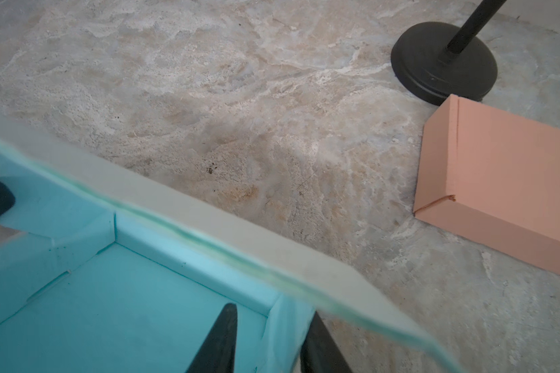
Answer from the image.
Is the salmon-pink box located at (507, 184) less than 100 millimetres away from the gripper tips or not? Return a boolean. false
